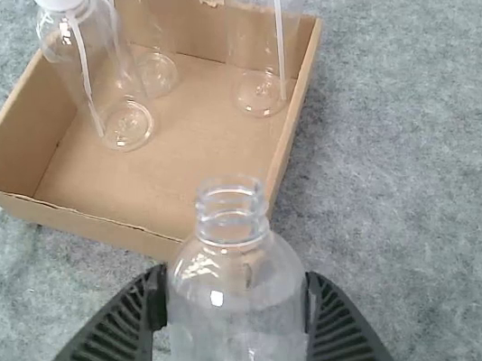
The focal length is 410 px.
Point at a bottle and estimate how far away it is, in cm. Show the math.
Position in the image: (236, 318)
Endpoints: (167, 306), (303, 302)
Apparent span = √((303 - 167)² + (306 - 302)²) = 136 px
Physical span ≈ 4.4 cm
Distance from the camera = focal length × physical span / apparent span = 410 × 4.4 / 136 = 13.3 cm
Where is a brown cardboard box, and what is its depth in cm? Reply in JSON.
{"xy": [40, 162], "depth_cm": 25.6}
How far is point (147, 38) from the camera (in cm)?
29.4
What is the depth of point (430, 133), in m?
0.273
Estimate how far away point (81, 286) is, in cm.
23.4
